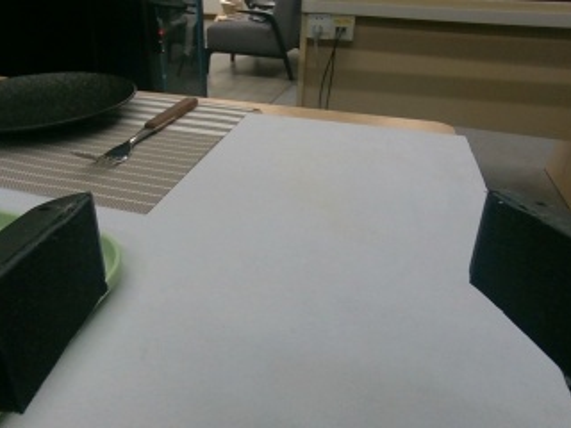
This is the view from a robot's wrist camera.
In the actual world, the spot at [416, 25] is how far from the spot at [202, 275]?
145.3 centimeters
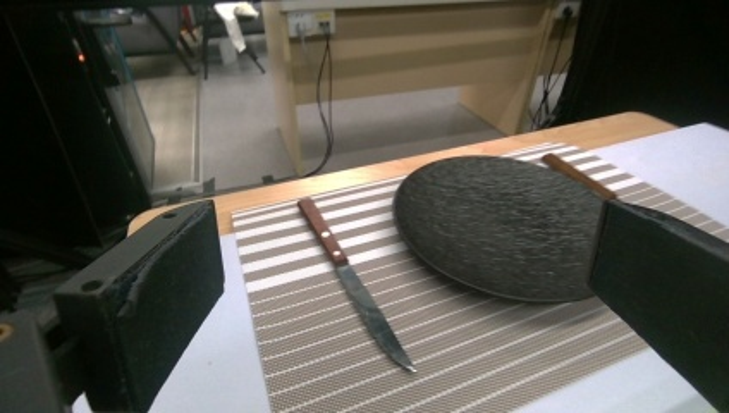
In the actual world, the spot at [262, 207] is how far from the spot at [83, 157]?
100.2 centimeters
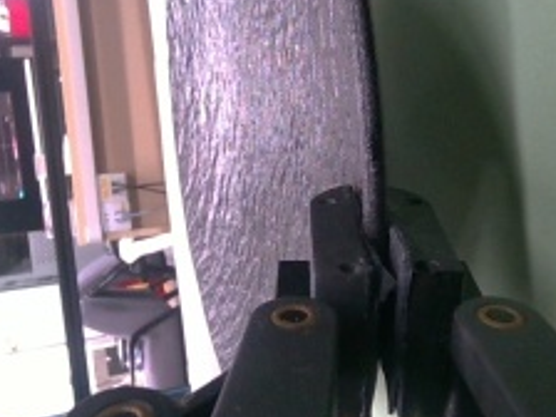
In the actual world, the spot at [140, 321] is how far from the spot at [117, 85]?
211.0 centimeters
